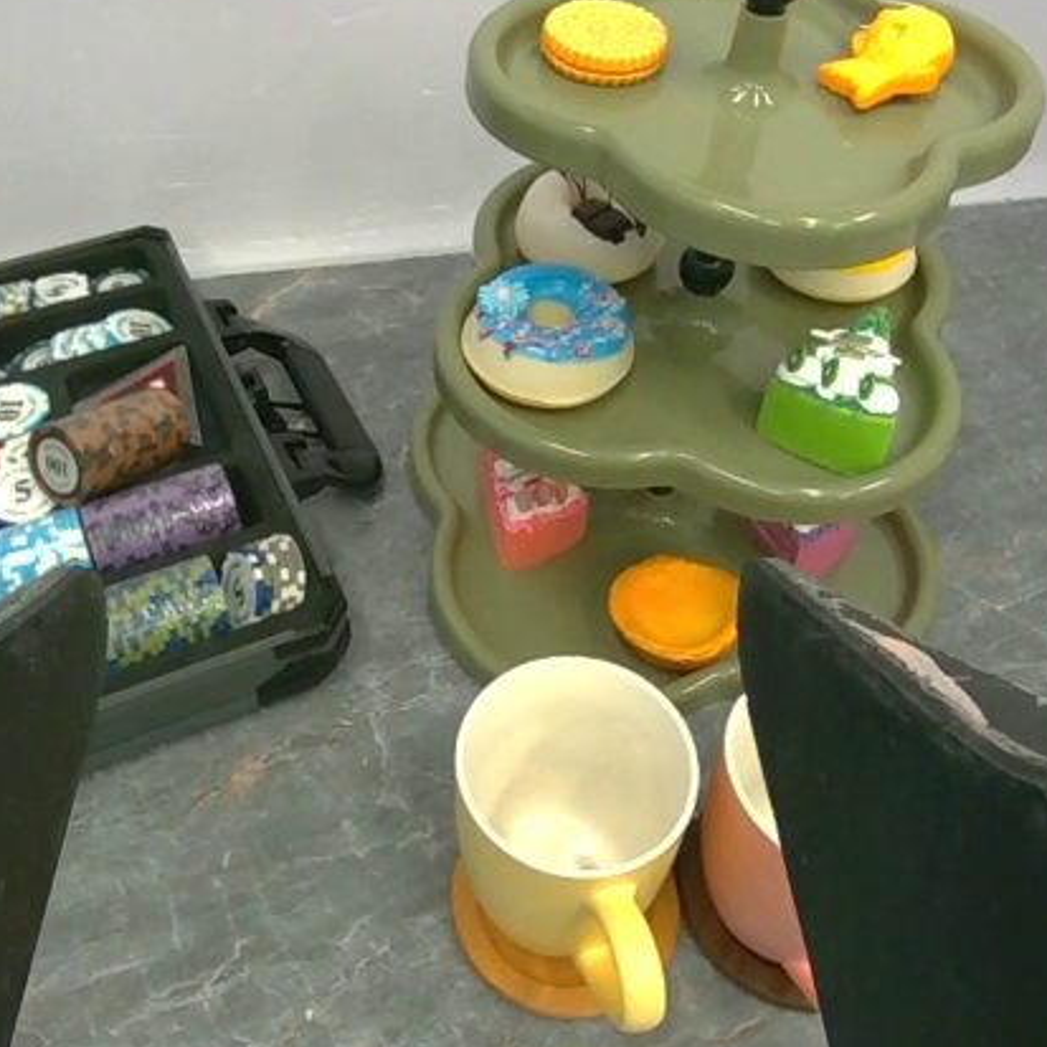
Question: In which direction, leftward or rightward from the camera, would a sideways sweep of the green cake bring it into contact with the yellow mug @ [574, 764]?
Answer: Leftward.

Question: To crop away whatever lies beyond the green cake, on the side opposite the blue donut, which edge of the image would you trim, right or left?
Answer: Right.

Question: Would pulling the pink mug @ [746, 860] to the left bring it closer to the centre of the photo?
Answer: Yes.

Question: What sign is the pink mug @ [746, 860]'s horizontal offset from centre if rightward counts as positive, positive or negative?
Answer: Positive.

